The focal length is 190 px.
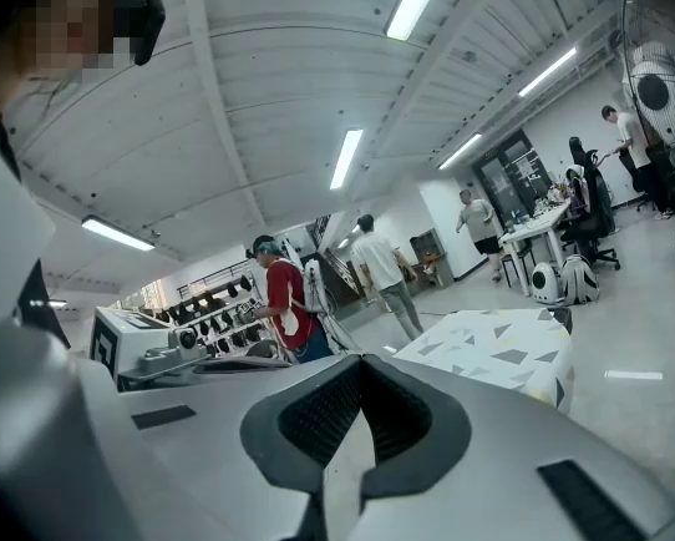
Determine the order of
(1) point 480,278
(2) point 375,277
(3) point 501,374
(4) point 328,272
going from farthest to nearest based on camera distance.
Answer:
1. (4) point 328,272
2. (1) point 480,278
3. (2) point 375,277
4. (3) point 501,374

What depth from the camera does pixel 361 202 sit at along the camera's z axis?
4.642 metres

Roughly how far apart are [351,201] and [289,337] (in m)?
3.870

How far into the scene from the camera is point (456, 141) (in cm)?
308.3

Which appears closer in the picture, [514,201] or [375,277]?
[375,277]

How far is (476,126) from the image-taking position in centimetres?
251.8

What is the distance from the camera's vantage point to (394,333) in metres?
2.933

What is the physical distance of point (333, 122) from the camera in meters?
2.040

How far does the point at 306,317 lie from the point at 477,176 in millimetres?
6119

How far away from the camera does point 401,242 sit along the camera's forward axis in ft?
16.612

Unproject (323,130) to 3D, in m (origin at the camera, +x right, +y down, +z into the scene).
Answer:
(-0.232, -1.831, 2.123)

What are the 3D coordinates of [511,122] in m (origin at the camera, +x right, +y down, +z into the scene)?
(3.913, -3.444, 2.501)

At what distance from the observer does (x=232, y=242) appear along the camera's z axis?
3.889m

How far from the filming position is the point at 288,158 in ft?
8.067

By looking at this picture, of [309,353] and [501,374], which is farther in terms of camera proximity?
[309,353]

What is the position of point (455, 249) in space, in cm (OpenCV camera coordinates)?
(267.3, -45.9, 376.1)

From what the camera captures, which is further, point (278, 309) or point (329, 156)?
point (329, 156)

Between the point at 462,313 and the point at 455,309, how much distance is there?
6.764 ft

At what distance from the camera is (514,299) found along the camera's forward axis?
68.37 inches

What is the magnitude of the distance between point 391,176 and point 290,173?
2537 millimetres

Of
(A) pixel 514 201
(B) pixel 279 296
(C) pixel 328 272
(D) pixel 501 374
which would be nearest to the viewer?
(D) pixel 501 374

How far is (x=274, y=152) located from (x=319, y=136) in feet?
2.098

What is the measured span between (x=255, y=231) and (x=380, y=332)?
332.9cm
